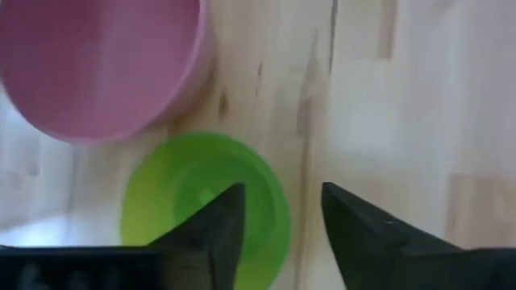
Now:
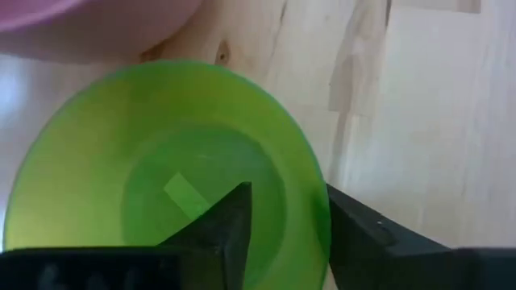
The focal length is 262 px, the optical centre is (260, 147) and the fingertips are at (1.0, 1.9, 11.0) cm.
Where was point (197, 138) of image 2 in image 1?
[215, 168]
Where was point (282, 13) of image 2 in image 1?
[259, 72]
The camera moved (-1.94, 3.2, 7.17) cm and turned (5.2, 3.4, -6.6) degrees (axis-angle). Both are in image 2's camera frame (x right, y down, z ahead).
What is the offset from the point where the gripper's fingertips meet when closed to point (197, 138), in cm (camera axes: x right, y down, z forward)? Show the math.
In image 1: (215, 168)
Lens distortion: small
Without the rotation = (215, 168) rotated by (-5.2, -3.4, 6.6) degrees = (195, 186)
Parallax in y = 186 - 138 = 48 px
Pixels from centre = 186 - 147 = 39 px
Depth = (focal length * move down - pixels from centre * move ahead) / parallax = (262 * 3.2 - 39 * 7.17) / 48 = (838.4 - 279.63) / 48 = 558.77 / 48 = 11.6 cm
Right of the camera = (x - centre x) * depth / focal length = (197 - 260) * 11.6 / 262 = -2.8 cm
Down from the camera = (y - centre y) * depth / focal length = (138 - 147) * 11.6 / 262 = -0.4 cm
From the fingertips = (right, down, depth) - fingertips = (-2.8, -0.4, 11.6) - (1.0, 1.9, 11.0) = (-3.8, -2.3, 0.6) cm
Would closing now pinch that exact spot? no
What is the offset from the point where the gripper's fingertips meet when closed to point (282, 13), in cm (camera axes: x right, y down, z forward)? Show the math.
In image 1: (259, 72)
Lens distortion: small
Without the rotation = (259, 72) rotated by (-5.2, -3.4, 6.6) degrees = (251, 97)
Parallax in y = 97 - 13 = 84 px
Pixels from centre = 97 - 147 = -50 px
Depth = (focal length * move down - pixels from centre * move ahead) / parallax = (262 * 3.2 - (-50) * 7.17) / 84 = (838.4 - (-358.5)) / 84 = 1196.9 / 84 = 14.2 cm
Right of the camera = (x - centre x) * depth / focal length = (282 - 260) * 14.2 / 262 = 1.2 cm
Down from the camera = (y - centre y) * depth / focal length = (13 - 147) * 14.2 / 262 = -7.3 cm
From the fingertips = (right, down, depth) - fingertips = (1.2, -7.3, 14.2) - (1.0, 1.9, 11.0) = (0.2, -9.2, 3.2) cm
Would closing now pinch that exact spot? no
